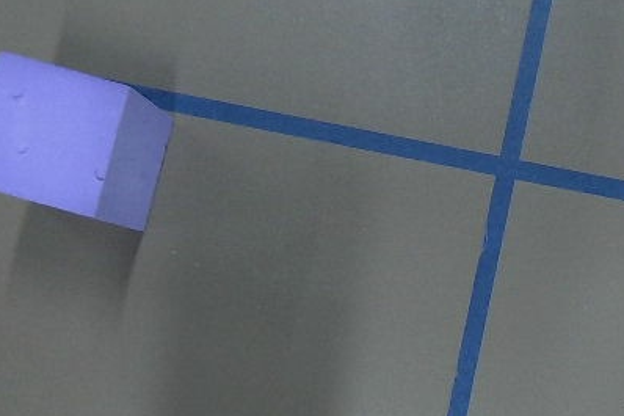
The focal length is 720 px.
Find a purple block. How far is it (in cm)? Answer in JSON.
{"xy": [71, 140], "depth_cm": 31.5}
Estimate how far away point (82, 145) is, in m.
0.315
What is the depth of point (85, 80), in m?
0.316
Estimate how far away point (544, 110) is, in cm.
37.2
